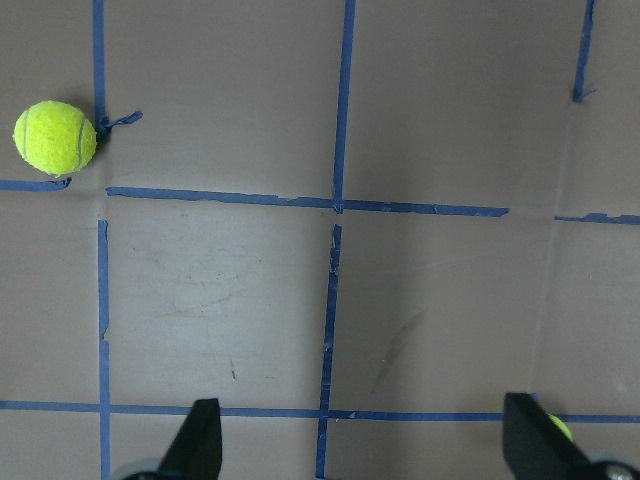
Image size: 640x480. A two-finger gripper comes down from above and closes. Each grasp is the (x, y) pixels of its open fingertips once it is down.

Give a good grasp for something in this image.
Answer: [[61, 90], [62, 185]]

